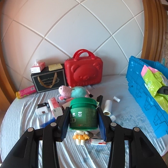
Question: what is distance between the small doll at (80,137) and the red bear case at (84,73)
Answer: ~43.1 cm.

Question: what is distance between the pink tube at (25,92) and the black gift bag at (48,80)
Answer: ~24.3 cm.

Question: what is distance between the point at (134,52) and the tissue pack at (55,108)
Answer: ~100.7 cm.

